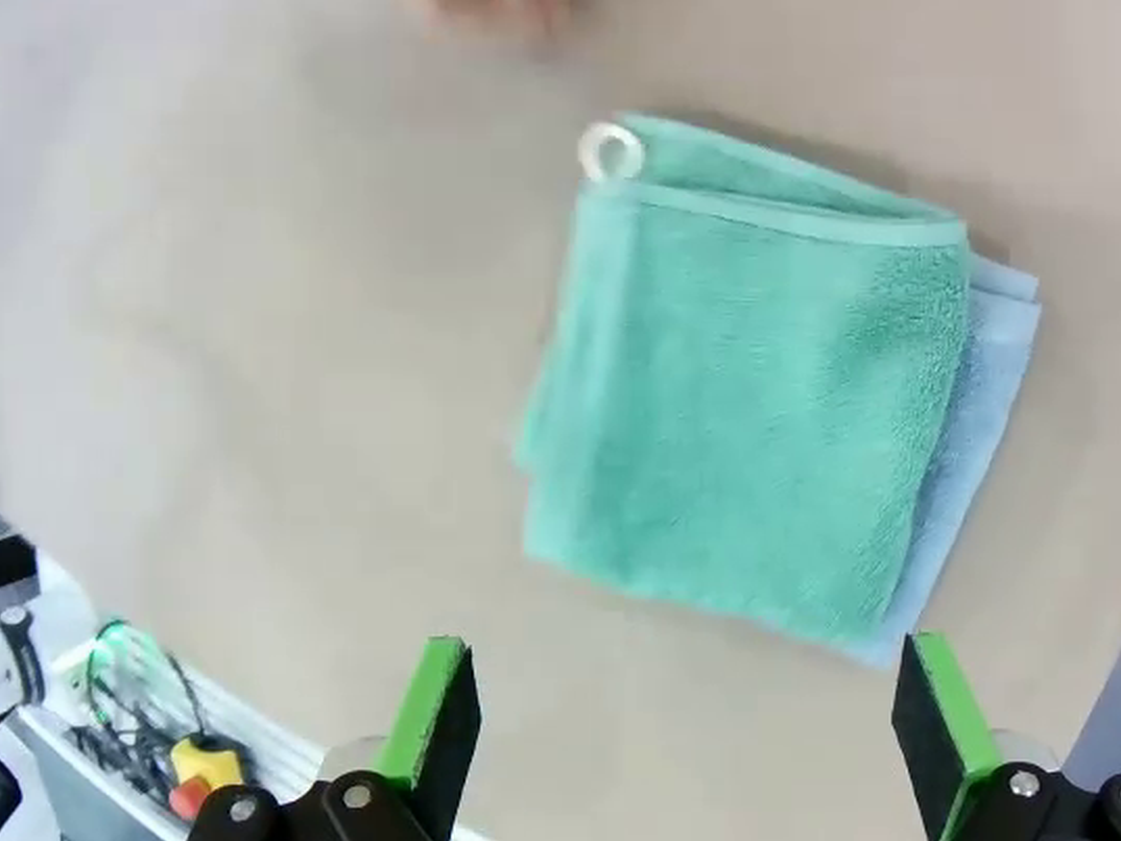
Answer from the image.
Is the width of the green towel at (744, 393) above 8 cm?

yes

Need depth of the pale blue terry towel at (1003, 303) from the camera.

~27.8 cm

